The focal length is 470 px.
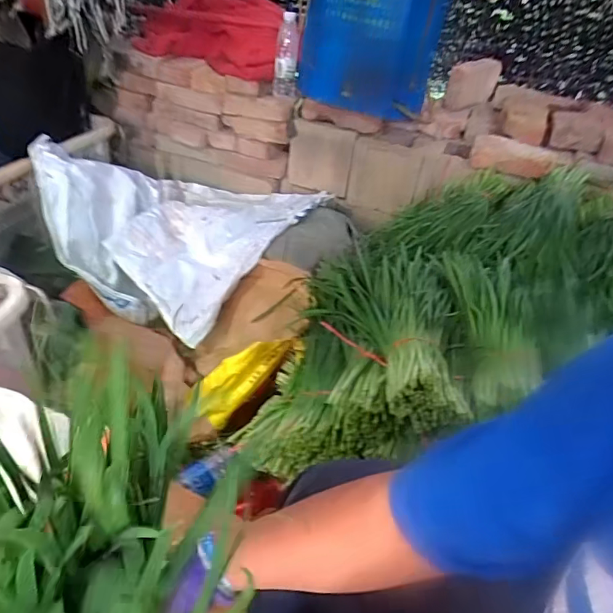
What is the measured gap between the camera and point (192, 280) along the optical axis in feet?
3.90

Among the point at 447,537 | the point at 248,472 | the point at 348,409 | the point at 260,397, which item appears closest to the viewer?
the point at 447,537

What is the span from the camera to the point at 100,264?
1.20 m

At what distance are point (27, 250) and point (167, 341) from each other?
20.18 inches

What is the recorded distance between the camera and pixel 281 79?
1451 mm

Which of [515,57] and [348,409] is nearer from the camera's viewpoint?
[348,409]

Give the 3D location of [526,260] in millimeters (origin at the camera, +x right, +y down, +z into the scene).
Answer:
(440, -92, 933)

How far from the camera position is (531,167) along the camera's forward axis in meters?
1.20

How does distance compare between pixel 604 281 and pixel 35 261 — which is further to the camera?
pixel 35 261

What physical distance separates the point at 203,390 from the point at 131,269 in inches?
15.86

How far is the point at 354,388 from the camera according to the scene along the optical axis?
63.8 cm

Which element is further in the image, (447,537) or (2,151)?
(2,151)

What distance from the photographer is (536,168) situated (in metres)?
1.20

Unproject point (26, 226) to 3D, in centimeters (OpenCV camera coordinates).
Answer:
(-76.0, -21.7, 126.9)

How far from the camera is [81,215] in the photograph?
3.889 ft

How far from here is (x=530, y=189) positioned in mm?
1146

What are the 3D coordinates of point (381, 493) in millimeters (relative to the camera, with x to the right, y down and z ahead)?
(63, 156, 391)

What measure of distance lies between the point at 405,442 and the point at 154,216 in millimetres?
959

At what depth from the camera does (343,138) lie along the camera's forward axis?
133.8 centimetres

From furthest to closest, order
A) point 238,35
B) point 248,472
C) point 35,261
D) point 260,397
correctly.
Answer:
1. point 238,35
2. point 35,261
3. point 260,397
4. point 248,472

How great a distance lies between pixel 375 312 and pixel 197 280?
23.11 inches

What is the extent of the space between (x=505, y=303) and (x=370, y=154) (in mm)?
760

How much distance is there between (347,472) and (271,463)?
1.090ft
